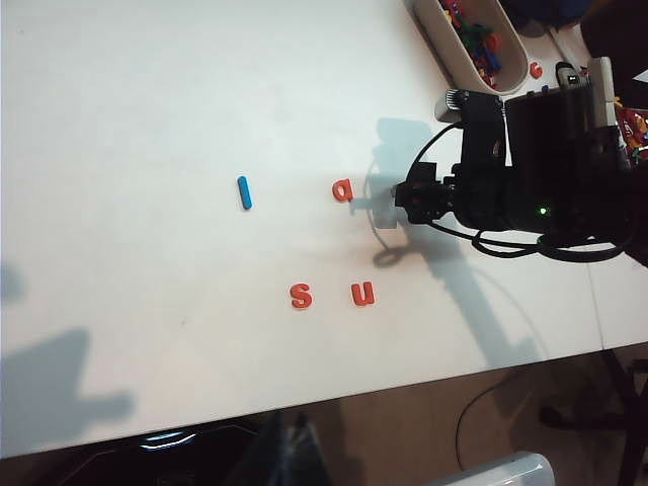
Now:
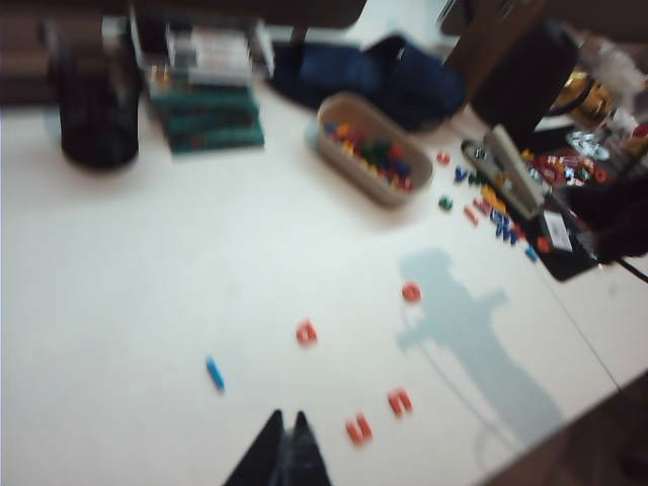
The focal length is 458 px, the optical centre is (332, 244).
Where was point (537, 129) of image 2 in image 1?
[637, 78]
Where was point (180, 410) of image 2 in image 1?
[203, 216]
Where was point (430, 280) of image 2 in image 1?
hidden
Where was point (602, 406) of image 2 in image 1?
[550, 367]
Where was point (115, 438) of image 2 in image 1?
[134, 218]
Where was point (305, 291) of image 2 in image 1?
[353, 150]
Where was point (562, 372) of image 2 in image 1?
[560, 319]
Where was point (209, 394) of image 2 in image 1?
[233, 209]
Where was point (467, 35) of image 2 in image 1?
out of view
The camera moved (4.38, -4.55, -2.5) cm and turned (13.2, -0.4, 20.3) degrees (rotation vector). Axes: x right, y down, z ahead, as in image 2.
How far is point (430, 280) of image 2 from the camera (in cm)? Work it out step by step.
Match in image 1: hidden, so can't triangulate
Depth ≈ 62.7 cm
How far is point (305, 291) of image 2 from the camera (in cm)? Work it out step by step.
Match in image 1: (353, 150)
Lens distortion: small
Corrected for the turn = (353, 150) rotated by (-13.2, 0.4, -20.3) degrees = (341, 253)
Shift in y = 253 − 291 = -38 px
Pixels from centre = 253 − 244 = 9 px
Depth = (focal length × move down − pixels from centre × move ahead) / shift = (458 × (-4.55) − 9 × (-2.5)) / (-38) = (-2083.9 − (-22.5)) / (-38) = -2061.4 / (-38) = 54.2 cm
